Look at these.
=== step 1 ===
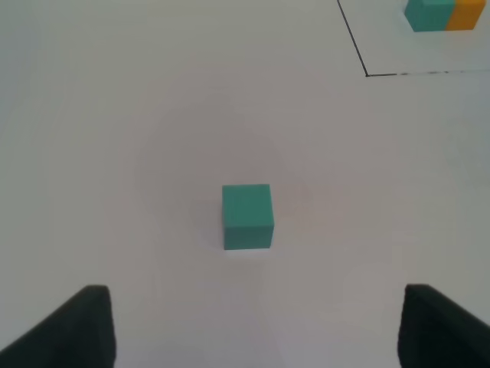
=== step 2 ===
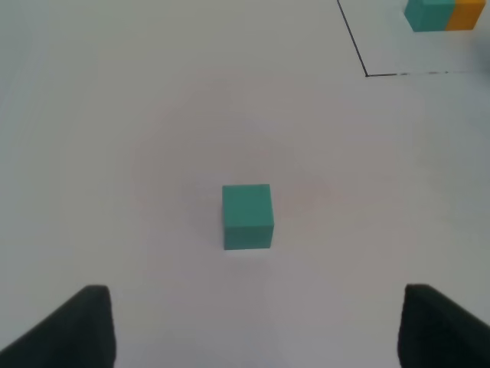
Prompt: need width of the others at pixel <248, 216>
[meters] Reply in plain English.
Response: About 0.036m across.

